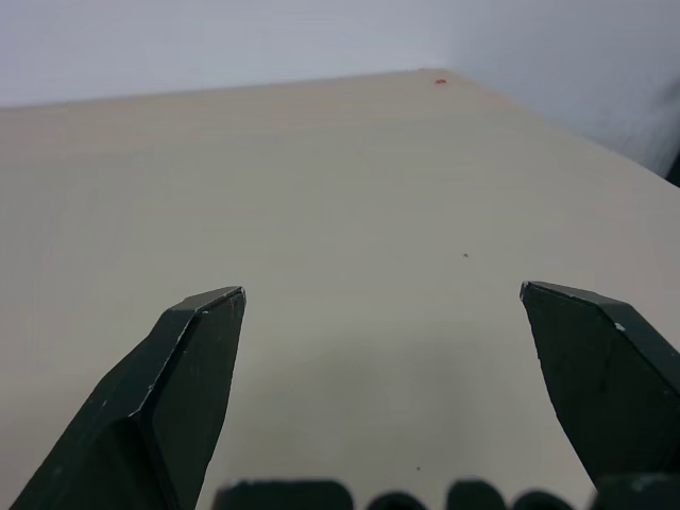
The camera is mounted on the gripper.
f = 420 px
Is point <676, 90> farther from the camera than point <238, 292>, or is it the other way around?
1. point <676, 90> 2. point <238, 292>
1. point <676, 90>
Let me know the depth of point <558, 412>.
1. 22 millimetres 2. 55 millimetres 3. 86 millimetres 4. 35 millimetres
3. 86 millimetres
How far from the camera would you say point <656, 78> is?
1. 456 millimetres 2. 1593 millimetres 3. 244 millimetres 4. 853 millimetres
4. 853 millimetres
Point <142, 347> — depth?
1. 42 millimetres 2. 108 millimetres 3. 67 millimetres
3. 67 millimetres
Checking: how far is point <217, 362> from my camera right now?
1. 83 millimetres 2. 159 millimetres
1. 83 millimetres
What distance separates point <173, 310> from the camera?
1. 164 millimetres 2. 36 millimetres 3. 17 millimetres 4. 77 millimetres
4. 77 millimetres
